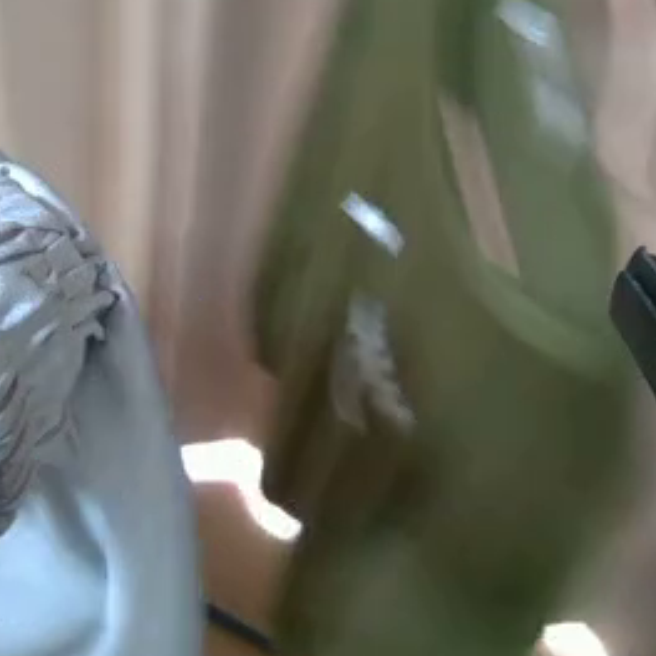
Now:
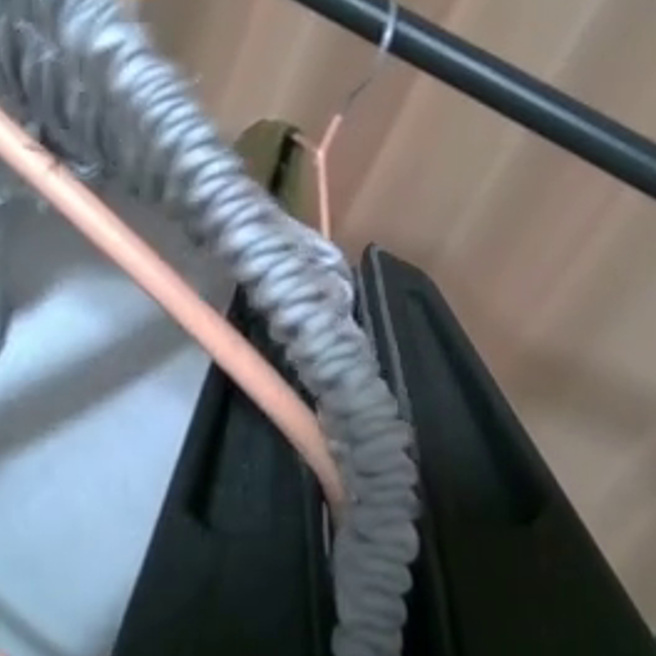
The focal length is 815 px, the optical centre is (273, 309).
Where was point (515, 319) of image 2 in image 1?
out of view
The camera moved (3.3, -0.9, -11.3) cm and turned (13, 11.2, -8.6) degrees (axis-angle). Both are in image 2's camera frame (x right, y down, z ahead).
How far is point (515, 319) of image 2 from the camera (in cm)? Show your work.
Match in image 1: out of view, so can't triangulate
Depth by eye ≈ 66.8 cm
